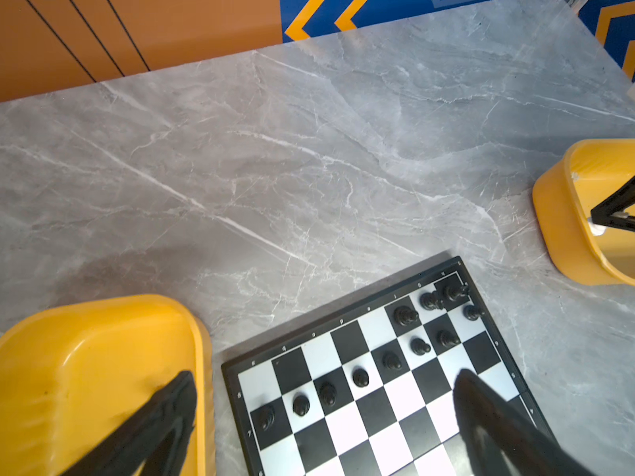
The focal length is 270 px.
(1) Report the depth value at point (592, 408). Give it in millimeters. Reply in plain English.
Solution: The camera is separated from point (592, 408) by 284 mm.
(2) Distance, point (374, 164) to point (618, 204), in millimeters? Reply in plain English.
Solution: In the real scene, point (374, 164) and point (618, 204) are separated by 246 mm, point to point.
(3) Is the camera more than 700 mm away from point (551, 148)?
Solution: no
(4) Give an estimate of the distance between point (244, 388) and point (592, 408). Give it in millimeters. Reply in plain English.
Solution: The 3D distance between point (244, 388) and point (592, 408) comes to 372 mm.
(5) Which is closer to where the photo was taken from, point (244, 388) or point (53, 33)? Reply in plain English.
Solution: Checking point (244, 388) against point (53, 33), the one with less depth is point (244, 388).
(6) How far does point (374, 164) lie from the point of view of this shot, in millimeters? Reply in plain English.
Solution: The range from the camera to point (374, 164) is 356 mm.
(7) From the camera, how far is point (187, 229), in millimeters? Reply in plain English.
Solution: Point (187, 229) is at a depth of 318 mm.
